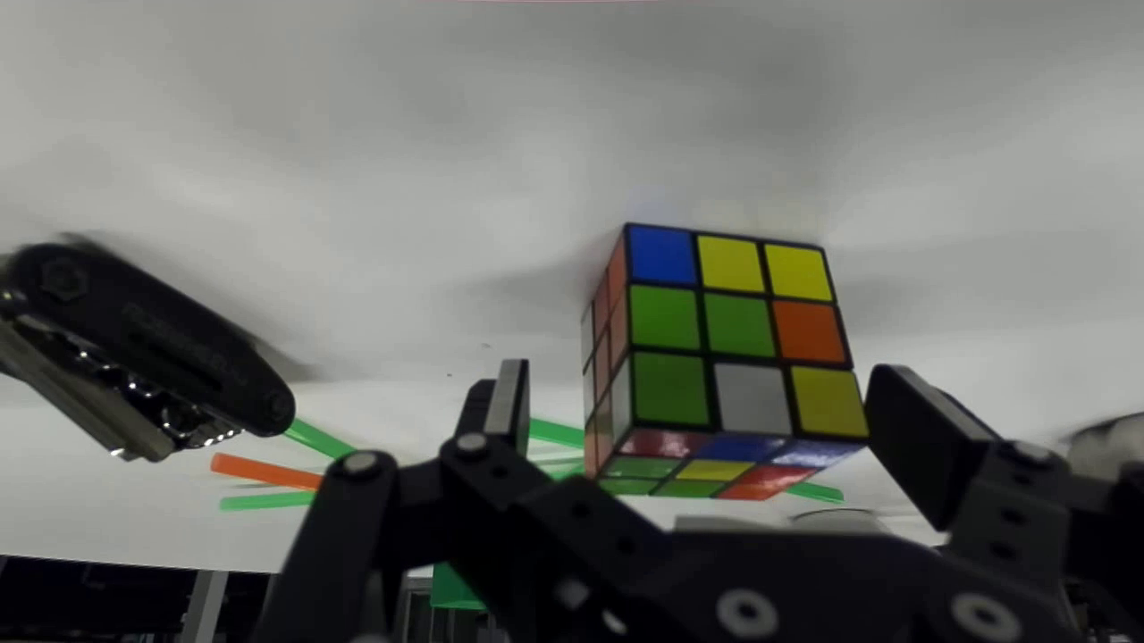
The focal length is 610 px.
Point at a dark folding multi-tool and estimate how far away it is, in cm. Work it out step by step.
Location: (162, 357)
Edges: (89, 435), (175, 290)
Apparent span = √((175 - 89)² + (435 - 290)²) = 169 px
Actual span ≈ 4.7 cm
Depth = focal length · actual span / apparent span = 610 · 4.7 / 169 = 17.0 cm
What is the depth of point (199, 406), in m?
0.178
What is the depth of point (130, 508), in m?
0.399
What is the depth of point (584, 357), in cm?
17.9
